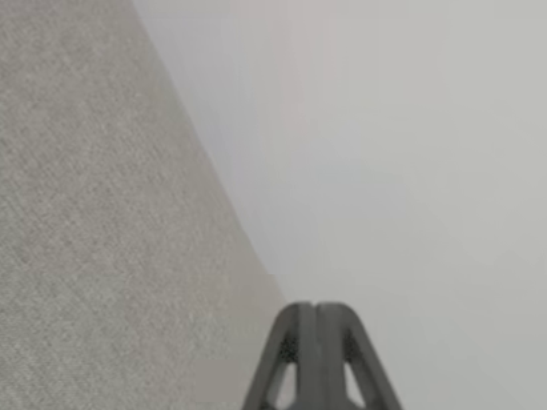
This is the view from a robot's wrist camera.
how far the point at [51, 350] from the point at [503, 175]
Answer in m. Just the number.
0.500
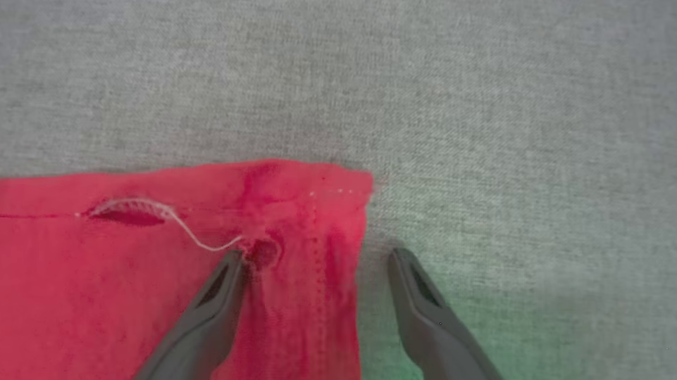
how far the point at [337, 122] from the point at [416, 351]
Answer in m. Just the number.
0.081
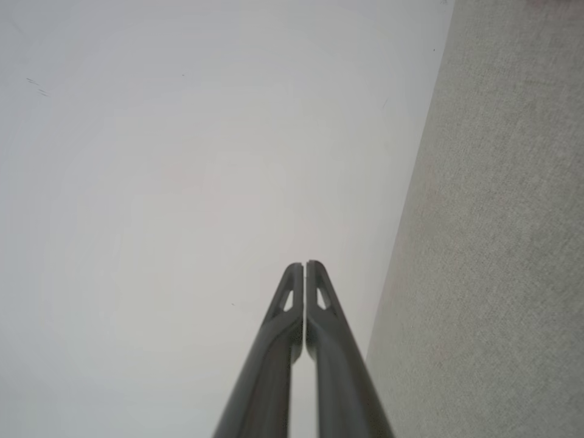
how far the point at [431, 28] from the point at [433, 295]
Answer in m. Just the number.
0.419
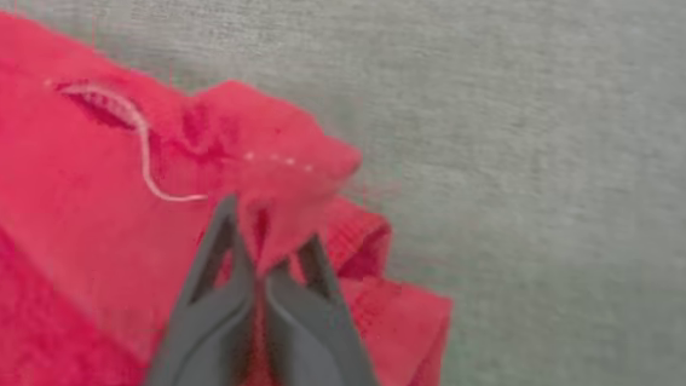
how far the point at [226, 62] from the point at [457, 252]
Answer in m. Just the number.
0.093
